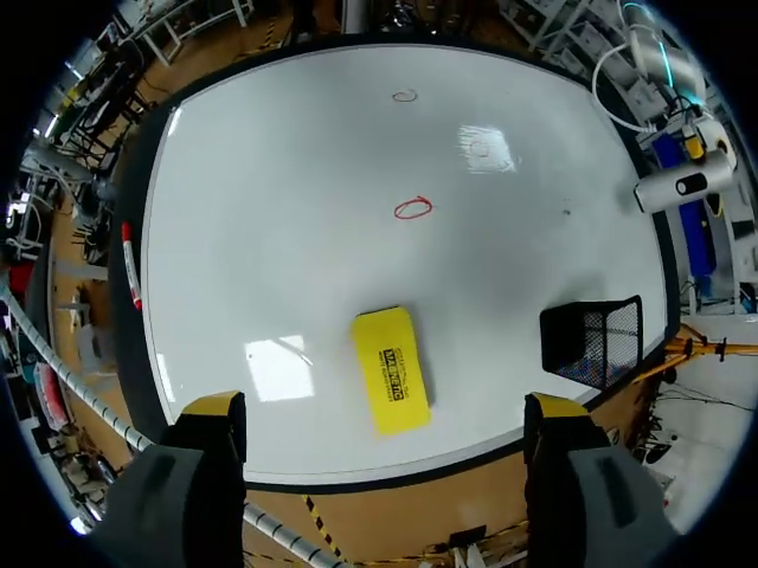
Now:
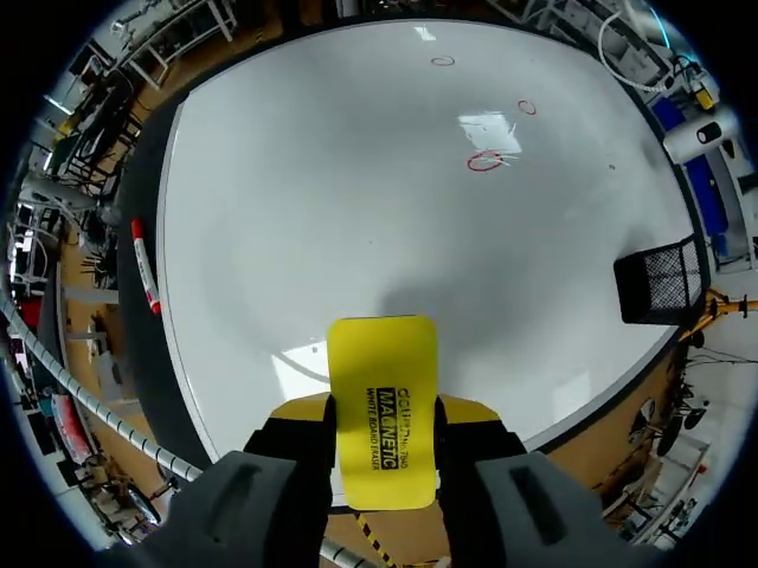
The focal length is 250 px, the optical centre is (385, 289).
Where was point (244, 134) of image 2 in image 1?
[215, 163]
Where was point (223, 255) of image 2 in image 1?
[190, 271]
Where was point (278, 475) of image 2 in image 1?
on the gripper
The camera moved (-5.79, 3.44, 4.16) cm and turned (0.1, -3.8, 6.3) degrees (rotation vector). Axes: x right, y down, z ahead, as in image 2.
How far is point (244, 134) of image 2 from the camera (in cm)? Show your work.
In image 1: (215, 163)
Lens distortion: too large to triangulate
Estimated depth ~ 19.9 cm
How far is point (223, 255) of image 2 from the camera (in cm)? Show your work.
In image 1: (190, 271)
Lens distortion: too large to triangulate
Estimated depth ~ 18.9 cm
